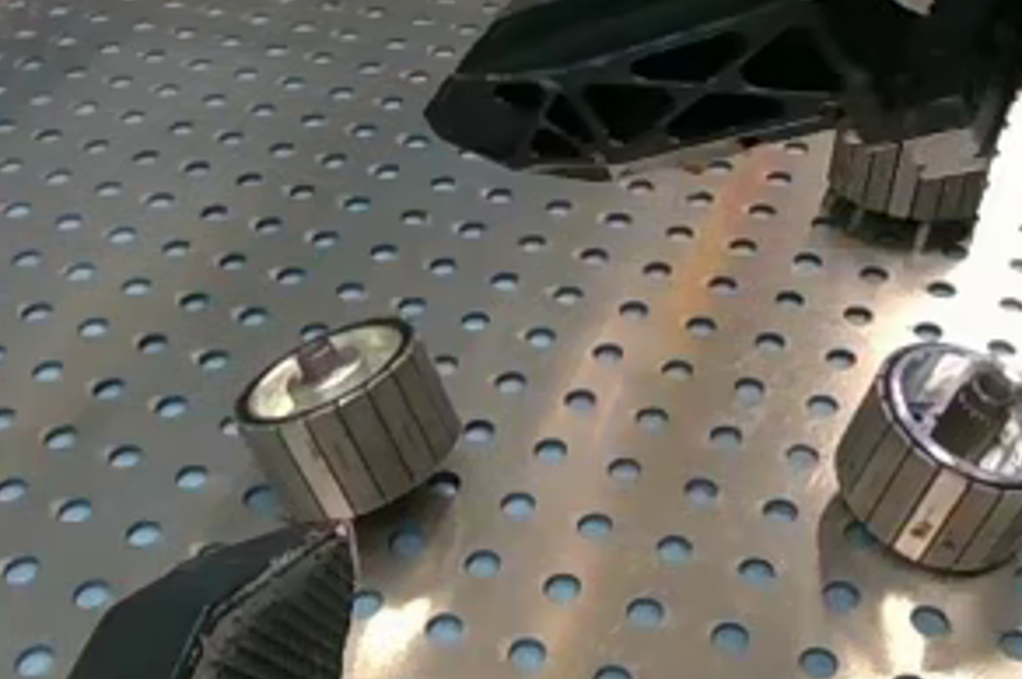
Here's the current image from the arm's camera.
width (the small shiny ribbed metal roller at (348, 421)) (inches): 1.3
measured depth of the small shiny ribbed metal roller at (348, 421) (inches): 9.0
